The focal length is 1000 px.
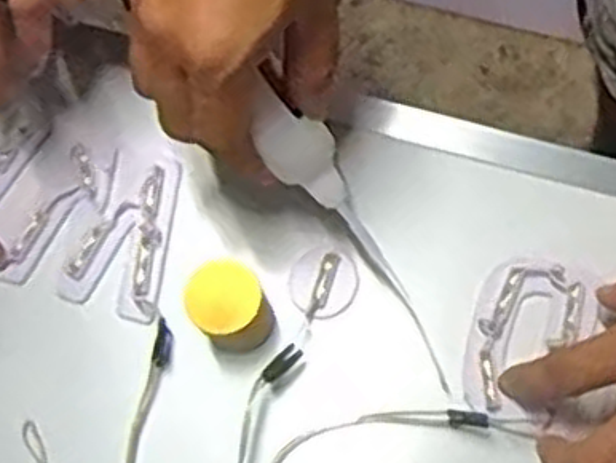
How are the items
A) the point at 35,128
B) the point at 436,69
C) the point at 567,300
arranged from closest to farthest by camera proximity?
the point at 567,300 → the point at 35,128 → the point at 436,69

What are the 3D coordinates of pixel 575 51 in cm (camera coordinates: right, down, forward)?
(36.2, -24.4, 132.7)

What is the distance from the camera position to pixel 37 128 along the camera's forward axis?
51.5 cm

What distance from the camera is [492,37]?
4.497ft

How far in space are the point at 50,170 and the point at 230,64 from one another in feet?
0.567

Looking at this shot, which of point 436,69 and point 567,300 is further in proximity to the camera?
point 436,69

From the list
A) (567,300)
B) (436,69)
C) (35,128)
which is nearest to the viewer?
(567,300)

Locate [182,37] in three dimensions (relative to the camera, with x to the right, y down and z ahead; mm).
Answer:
(-46, -72, 375)

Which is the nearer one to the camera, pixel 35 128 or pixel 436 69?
pixel 35 128

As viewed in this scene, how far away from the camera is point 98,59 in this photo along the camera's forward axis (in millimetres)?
532

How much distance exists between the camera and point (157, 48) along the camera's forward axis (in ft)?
1.281

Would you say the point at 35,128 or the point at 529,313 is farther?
the point at 35,128

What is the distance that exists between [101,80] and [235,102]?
0.164 m

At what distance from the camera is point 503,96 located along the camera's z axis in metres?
1.332

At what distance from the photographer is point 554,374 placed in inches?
16.11

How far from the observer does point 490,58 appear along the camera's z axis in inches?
53.49

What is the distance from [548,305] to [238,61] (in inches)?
7.63

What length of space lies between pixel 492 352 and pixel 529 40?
0.979 m

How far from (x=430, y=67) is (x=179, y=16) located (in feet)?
3.373

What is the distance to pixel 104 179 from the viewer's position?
1.656ft

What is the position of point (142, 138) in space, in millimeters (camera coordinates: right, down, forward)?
(-82, -47, 507)

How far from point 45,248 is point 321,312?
139 mm

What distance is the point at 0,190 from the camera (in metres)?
0.513
